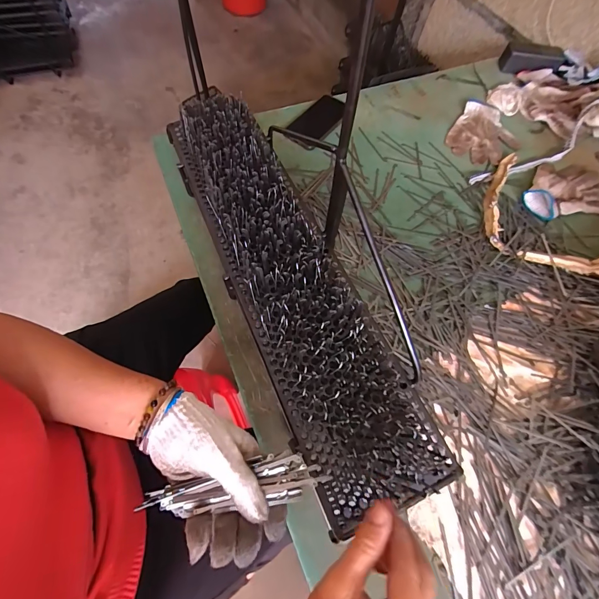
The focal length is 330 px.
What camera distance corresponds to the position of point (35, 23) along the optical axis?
1.46 metres

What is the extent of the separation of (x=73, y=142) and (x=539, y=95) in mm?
1798

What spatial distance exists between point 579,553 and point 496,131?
29.23 inches

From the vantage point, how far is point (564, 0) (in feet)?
2.69

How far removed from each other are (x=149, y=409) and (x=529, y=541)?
0.46 meters

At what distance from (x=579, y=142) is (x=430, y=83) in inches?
14.05

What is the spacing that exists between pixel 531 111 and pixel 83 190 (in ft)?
5.03

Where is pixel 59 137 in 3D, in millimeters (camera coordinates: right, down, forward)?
(-1121, -756, 1403)

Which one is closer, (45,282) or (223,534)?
(223,534)

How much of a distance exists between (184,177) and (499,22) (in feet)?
3.78

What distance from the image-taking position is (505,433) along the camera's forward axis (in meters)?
0.47

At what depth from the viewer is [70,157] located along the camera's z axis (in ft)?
4.38

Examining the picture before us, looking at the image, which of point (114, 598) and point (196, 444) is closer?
point (196, 444)

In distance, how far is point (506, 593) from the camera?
40.2 cm

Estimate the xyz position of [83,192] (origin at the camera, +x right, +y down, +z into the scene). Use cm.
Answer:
(-90.2, -45.0, 128.0)

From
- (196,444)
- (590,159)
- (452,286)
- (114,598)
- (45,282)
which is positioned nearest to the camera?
(196,444)

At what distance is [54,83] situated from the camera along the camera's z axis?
5.361ft

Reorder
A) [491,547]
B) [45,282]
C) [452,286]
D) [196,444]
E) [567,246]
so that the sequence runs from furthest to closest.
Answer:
1. [45,282]
2. [567,246]
3. [452,286]
4. [491,547]
5. [196,444]

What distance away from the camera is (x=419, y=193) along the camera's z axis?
2.097 ft

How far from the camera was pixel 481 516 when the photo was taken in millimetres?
427

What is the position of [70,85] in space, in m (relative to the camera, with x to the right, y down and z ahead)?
(-1.276, -1.196, 1.656)

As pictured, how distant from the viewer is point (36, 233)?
3.910 ft

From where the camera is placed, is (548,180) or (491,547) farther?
(548,180)
